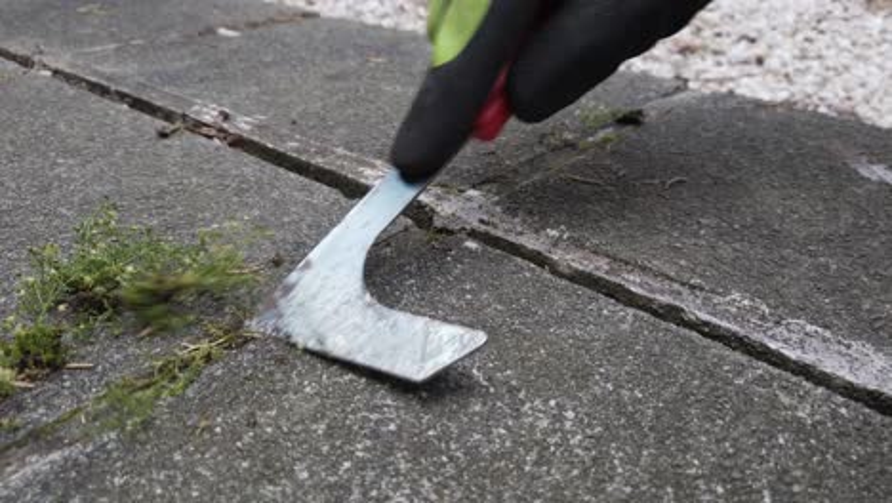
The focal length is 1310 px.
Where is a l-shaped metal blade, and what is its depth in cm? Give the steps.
Position in the image: (349, 305)
Edges: (321, 242), (420, 382)
Size in the image = √((420 - 321)² + (382 - 242)²) = 171 px
Actual size ≈ 7.5 cm
Distance = focal length × actual size / size in the image = 1310 × 7.5 / 171 = 57.5 cm
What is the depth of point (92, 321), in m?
0.578
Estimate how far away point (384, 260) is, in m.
0.644
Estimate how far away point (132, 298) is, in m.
0.584
